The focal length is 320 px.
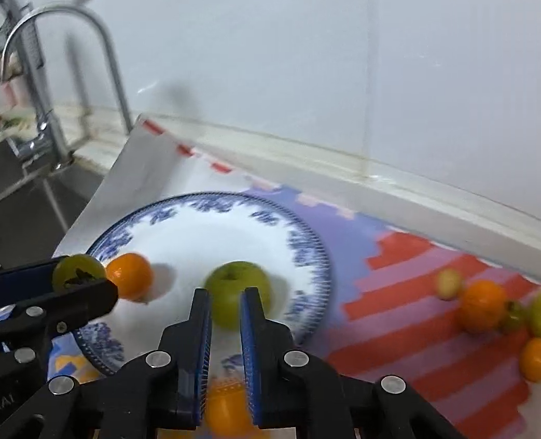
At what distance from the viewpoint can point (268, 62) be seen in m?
0.280

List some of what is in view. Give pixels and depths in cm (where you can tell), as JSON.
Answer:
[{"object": "blurred orange", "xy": [229, 412]}, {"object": "colourful mat", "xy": [401, 347], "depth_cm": 20.5}]

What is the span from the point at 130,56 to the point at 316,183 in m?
0.302

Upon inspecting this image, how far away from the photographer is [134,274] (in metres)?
0.225

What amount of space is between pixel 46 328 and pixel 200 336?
2.54 inches

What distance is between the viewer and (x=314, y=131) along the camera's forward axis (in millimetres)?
302

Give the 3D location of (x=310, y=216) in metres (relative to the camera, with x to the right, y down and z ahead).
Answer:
(0.039, -0.002, 0.309)

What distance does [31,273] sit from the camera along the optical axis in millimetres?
127

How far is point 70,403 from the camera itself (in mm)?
53

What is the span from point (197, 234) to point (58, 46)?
492 mm

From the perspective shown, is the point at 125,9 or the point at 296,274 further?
the point at 125,9

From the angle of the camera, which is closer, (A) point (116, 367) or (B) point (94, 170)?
(A) point (116, 367)

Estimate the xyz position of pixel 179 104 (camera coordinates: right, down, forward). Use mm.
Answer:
(-112, -146, 375)

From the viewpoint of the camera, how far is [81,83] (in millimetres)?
469

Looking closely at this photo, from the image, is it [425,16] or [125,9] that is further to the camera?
[125,9]

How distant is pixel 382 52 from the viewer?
0.221 metres

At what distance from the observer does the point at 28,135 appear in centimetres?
61.0

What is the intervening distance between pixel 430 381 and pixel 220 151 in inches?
12.37
